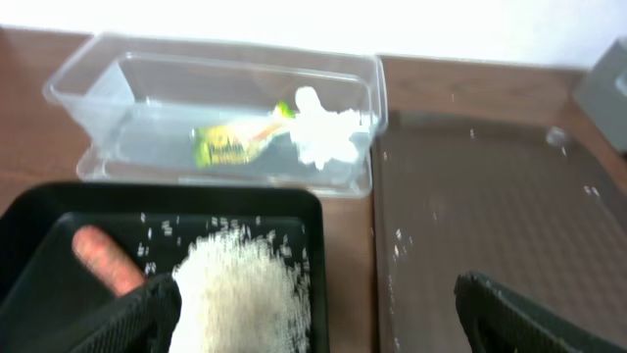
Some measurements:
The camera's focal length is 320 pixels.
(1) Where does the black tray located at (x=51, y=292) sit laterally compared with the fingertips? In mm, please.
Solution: 221 millimeters to the left
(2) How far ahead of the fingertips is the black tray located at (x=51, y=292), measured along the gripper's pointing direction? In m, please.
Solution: 0.123 meters
